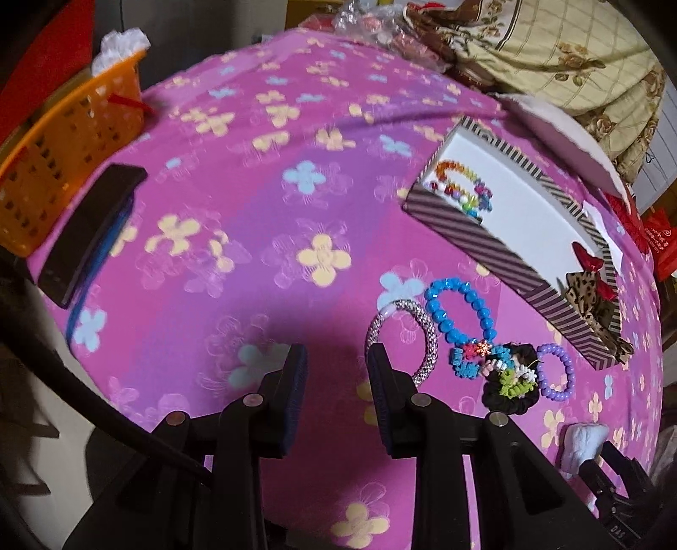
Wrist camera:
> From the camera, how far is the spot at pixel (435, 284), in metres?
Approx. 0.192m
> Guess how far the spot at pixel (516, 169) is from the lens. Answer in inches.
Approx. 11.8in
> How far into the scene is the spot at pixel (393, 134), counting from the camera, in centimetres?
Approx. 28.4cm
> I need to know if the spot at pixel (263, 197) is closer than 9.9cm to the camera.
No
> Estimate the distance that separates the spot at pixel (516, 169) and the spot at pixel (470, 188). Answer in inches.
Approx. 5.4in
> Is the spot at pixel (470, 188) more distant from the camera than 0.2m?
Yes
